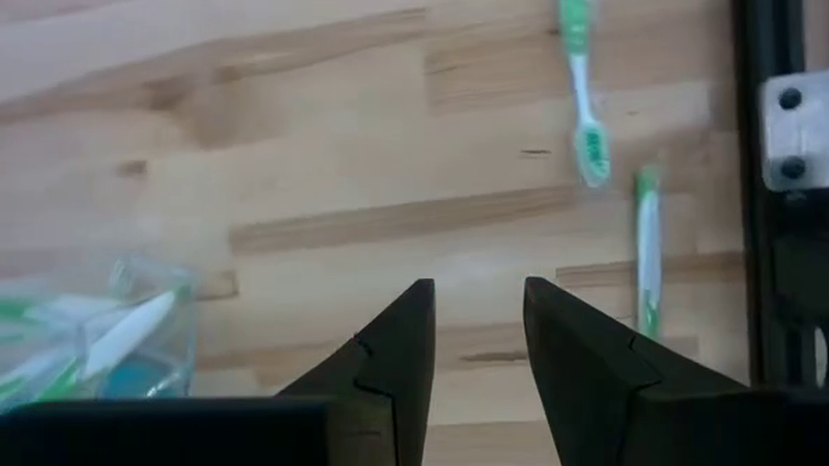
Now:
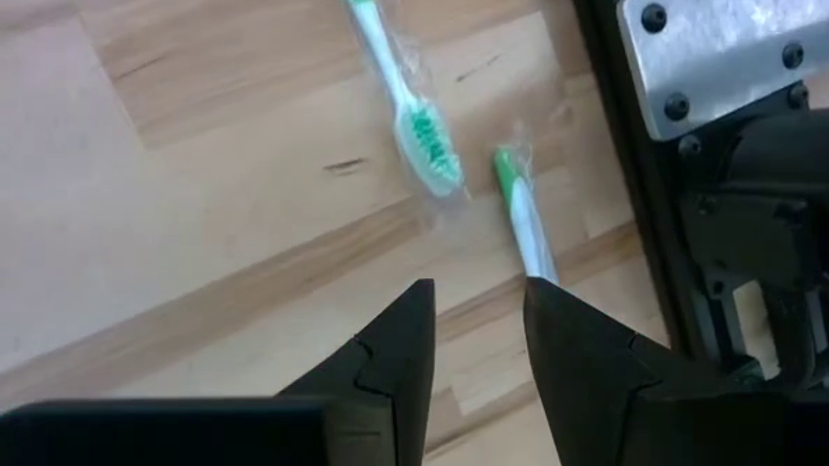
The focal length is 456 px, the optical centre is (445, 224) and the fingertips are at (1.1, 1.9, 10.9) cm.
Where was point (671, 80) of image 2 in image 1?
[794, 147]
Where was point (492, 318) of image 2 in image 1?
[604, 284]
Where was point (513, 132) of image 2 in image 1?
[657, 158]
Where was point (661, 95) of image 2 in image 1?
[781, 157]
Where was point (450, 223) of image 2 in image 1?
[593, 207]
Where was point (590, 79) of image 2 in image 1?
[734, 136]
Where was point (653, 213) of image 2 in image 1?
[757, 248]
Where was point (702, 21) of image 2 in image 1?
out of view
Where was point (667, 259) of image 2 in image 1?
[760, 288]
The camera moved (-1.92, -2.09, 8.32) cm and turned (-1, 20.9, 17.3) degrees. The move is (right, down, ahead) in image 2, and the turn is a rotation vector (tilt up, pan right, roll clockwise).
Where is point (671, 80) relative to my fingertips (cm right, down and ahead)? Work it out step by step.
Match in image 1: (794, 147)
Lens distortion: small
Corrected for the turn = (794, 147) rotated by (1, -20.9, -17.3) degrees = (552, 90)
Disparity in x = 552 − 671 = -119 px
Pixels from centre = 552 − 445 = 107 px
Depth = (focal length × move right − pixels from centre × move ahead) / disparity = (456 × (-1.92) − 107 × 8.32) / (-119) = (-875.52 − 890.24) / (-119) = -1765.76 / (-119) = 14.8 cm
Right of the camera = (x − centre x) × depth / focal length = (671 − 445) × 14.8 / 456 = 7.3 cm
Down from the camera = (y − centre y) × depth / focal length = (80 − 224) × 14.8 / 456 = -4.7 cm
From the fingertips = (right, down, depth) − fingertips = (7.3, -4.7, 14.8) − (1.1, 1.9, 10.9) = (6.2, -6.6, 3.9) cm
Between the fingers? no
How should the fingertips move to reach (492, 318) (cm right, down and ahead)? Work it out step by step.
Match in image 1: (604, 284)
Lens distortion: small
Corrected for the turn = (604, 284) rotated by (1, -20.9, -17.3) degrees = (443, 250)
Disparity in y = 250 − 318 = -68 px
Pixels from centre = 250 − 224 = 26 px
Depth = (focal length × move down − pixels from centre × move ahead) / disparity = (456 × (-2.09) − 26 × 8.32) / (-68) = (-953.04 − 216.32) / (-68) = -1169.36 / (-68) = 17.2 cm
Right of the camera = (x − centre x) × depth / focal length = (492 − 445) × 17.2 / 456 = 1.8 cm
Down from the camera = (y − centre y) × depth / focal length = (318 − 224) × 17.2 / 456 = 3.5 cm
From the fingertips = (right, down, depth) − fingertips = (1.8, 3.5, 17.2) − (1.1, 1.9, 10.9) = (0.7, 1.6, 6.3) cm
Between the fingers? no
